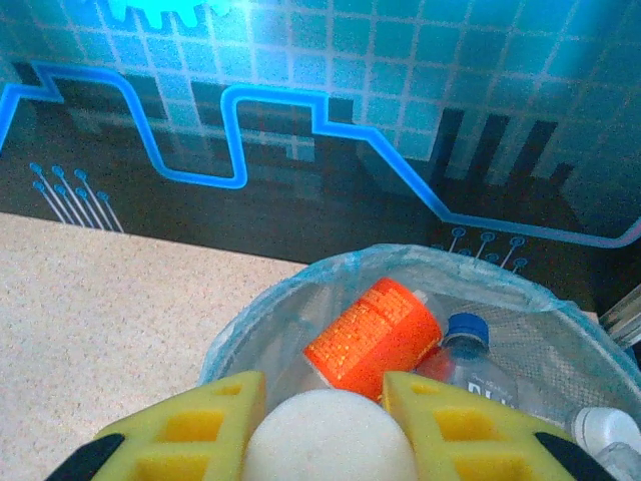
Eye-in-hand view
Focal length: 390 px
**Question:** how much deeper in the frame is pixel (17, 108) than pixel (174, 25)
**Answer:** 12 centimetres

**Question:** I'd like to know how much farther pixel (1, 244) is than pixel (303, 84) from where the camera is.
**Answer:** 25 centimetres

**Question:** Tell me the distance between the camera and pixel (227, 364).
**Answer:** 23 centimetres

**Question:** Find the depth of pixel (352, 158).
**Answer:** 45 centimetres

**Question:** What is the depth value of pixel (603, 255)?
**Answer:** 48 centimetres

**Question:** How far apart, point to point, are pixel (227, 364) and pixel (303, 84)?
**Answer:** 28 centimetres

